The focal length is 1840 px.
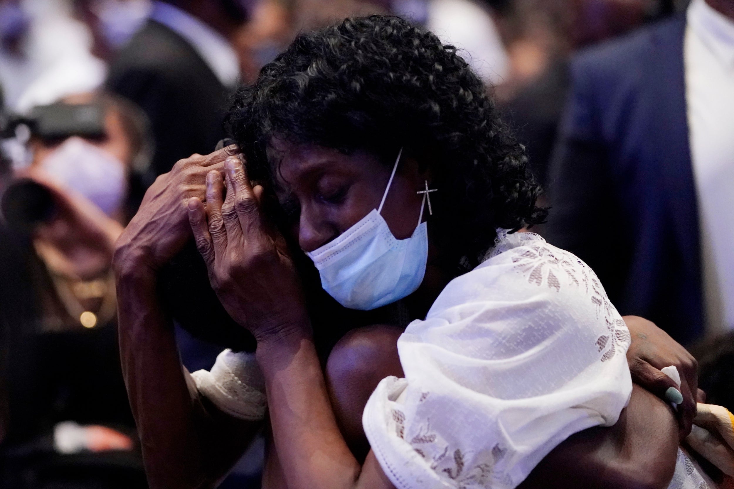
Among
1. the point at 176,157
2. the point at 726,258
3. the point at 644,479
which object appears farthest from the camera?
the point at 176,157

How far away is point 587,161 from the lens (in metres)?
5.88

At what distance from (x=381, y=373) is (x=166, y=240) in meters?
0.61

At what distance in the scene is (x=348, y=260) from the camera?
312 cm

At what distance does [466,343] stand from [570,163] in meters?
3.30

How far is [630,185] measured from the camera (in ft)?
18.7

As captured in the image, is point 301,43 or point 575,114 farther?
point 575,114

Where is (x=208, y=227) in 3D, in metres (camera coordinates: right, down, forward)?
(-0.28, -0.03, 3.23)

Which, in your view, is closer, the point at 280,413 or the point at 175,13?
the point at 280,413

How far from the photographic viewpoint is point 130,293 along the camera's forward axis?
3.39 metres

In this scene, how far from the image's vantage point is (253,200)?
3154 mm

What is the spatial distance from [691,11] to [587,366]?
319 cm

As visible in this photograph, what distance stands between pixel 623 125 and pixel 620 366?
2.95m

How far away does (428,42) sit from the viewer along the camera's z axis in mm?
3125

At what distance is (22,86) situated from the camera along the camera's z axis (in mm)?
12406

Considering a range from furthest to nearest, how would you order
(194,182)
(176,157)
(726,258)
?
(176,157), (726,258), (194,182)

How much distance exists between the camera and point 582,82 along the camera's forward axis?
6023 mm

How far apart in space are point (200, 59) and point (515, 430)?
15.0ft

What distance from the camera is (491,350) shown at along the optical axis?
8.79ft

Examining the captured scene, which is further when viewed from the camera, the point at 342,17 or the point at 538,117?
the point at 538,117

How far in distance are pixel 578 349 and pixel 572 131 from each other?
10.7 ft

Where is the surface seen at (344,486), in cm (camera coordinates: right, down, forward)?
(-3, 36, 271)

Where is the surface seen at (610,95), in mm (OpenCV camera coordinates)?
(773, -475, 5832)
